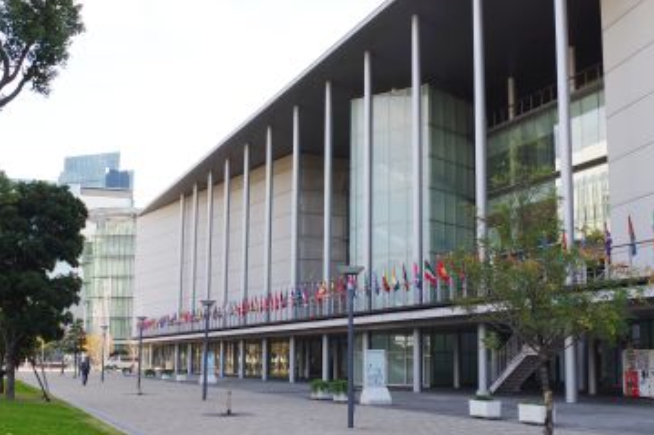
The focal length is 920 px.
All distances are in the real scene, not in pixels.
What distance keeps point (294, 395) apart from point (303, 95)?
24244 millimetres

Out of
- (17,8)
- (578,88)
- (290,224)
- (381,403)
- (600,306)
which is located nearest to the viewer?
(600,306)

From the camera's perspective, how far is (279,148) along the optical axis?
261 ft

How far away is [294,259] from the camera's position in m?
67.1

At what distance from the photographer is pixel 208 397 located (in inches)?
1808

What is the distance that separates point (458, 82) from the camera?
60.1 m

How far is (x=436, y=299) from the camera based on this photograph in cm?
4837

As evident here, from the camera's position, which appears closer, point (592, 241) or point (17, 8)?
point (592, 241)

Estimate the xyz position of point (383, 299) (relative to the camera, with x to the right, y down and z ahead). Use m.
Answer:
(3.27, 4.73, 53.46)

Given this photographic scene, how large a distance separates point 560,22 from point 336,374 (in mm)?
37069

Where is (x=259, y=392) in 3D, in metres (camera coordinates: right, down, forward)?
(-3.78, 9.79, 51.90)

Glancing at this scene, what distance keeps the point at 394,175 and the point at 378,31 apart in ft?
33.1

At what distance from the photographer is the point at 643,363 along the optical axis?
131 feet

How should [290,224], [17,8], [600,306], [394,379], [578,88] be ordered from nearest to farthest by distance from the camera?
[600,306]
[17,8]
[578,88]
[394,379]
[290,224]

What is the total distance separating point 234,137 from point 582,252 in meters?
61.0

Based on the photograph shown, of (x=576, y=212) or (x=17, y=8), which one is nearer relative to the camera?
(x=17, y=8)

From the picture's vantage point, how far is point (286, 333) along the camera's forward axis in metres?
65.6

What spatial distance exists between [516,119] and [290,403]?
23828 millimetres

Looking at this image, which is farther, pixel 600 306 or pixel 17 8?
pixel 17 8

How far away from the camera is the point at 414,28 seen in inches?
1954

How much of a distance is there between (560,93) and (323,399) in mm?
17162

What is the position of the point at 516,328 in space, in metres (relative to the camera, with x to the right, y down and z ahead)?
(3.25, 1.90, 15.88)

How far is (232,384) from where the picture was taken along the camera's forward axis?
6398 cm
